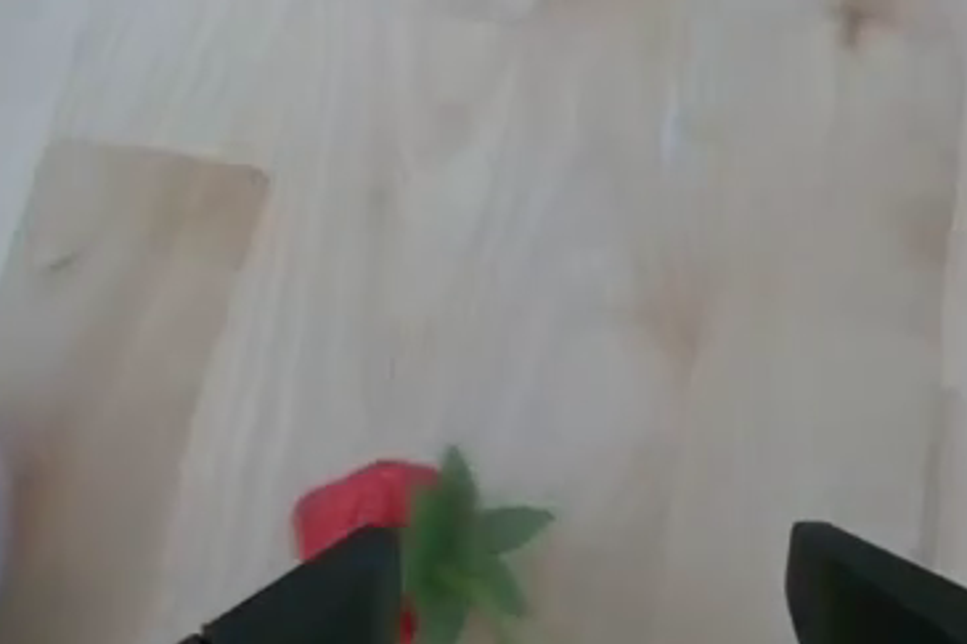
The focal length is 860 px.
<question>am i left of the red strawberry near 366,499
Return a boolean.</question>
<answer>False</answer>
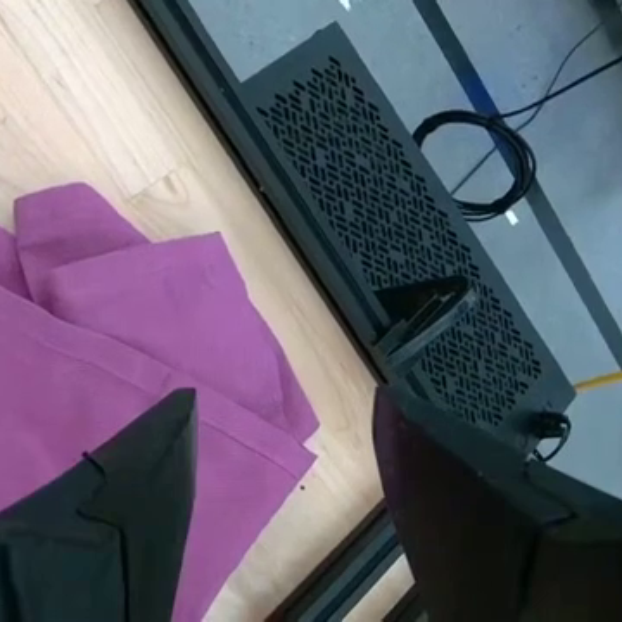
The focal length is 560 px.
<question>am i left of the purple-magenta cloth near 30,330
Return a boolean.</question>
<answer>False</answer>
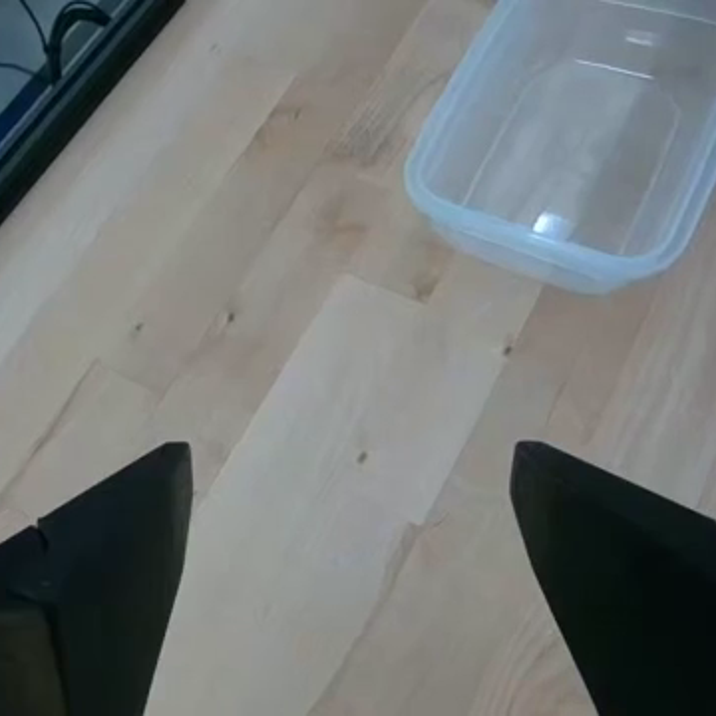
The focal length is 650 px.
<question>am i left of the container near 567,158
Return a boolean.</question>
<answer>True</answer>
